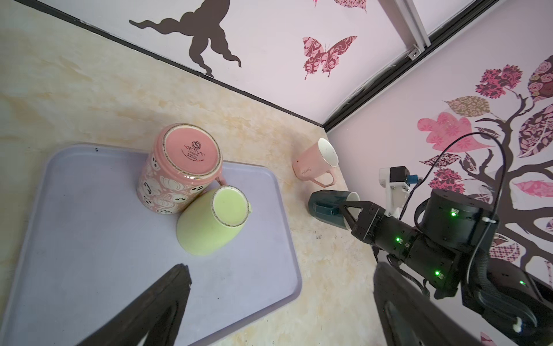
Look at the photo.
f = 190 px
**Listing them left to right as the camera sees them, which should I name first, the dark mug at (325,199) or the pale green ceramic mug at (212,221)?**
The pale green ceramic mug.

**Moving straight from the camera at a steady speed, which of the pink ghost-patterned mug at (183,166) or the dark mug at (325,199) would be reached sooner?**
The pink ghost-patterned mug.

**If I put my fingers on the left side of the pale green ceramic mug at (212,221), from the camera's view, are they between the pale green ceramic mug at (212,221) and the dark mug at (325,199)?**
No.

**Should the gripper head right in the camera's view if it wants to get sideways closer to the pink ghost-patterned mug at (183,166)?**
No.

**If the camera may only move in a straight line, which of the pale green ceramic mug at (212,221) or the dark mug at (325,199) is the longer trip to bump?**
The dark mug.

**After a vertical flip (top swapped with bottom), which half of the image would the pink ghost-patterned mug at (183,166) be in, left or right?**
Left.

